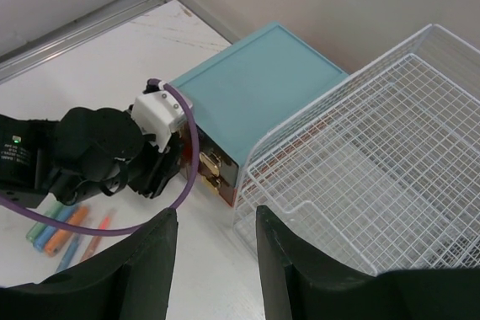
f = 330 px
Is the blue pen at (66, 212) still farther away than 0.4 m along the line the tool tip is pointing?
No
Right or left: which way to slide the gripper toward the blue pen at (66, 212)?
Left, that's it.
